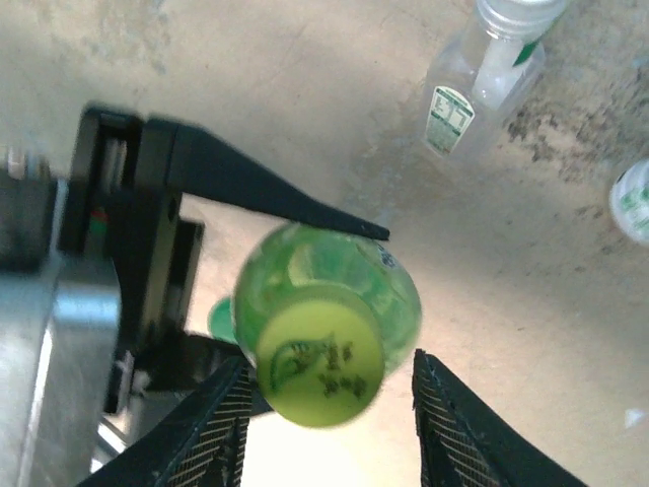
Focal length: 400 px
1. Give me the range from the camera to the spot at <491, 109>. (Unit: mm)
246
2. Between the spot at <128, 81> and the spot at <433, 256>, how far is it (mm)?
328
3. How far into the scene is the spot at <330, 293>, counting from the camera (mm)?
90
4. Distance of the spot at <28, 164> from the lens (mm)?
61
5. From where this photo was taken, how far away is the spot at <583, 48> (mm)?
339
